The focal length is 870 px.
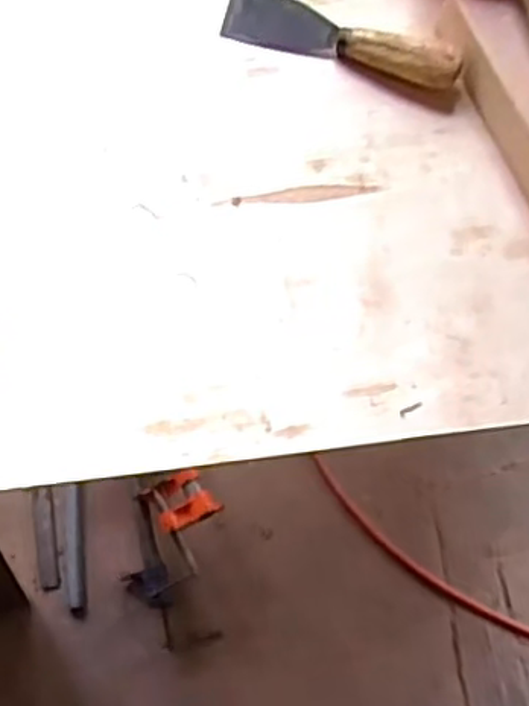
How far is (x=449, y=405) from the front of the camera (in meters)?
0.615

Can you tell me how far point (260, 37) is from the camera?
0.666 meters

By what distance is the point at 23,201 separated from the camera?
0.617 meters

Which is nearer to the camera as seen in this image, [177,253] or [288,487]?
[177,253]

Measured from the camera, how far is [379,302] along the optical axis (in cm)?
62.7

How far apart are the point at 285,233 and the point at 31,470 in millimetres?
238

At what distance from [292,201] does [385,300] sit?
94 millimetres

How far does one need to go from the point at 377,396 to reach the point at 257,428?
0.282 ft

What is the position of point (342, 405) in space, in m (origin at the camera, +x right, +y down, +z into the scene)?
(0.052, 0.038, 0.607)

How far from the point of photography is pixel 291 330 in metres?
0.614

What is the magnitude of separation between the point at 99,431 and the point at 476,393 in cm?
25.8

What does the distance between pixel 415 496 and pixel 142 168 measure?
2.951ft

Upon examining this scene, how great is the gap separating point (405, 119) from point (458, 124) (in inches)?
1.50

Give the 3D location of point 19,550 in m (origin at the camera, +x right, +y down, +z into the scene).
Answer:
(-0.378, 0.302, 1.287)

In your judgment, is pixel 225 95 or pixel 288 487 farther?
pixel 288 487

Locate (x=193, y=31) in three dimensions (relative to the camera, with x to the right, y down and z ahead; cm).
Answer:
(-5.4, -22.8, 67.4)

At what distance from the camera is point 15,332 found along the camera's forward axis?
0.590m

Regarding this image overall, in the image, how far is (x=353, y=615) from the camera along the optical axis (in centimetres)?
132.7

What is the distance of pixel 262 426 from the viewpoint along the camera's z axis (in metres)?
0.593

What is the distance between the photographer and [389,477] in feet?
4.555
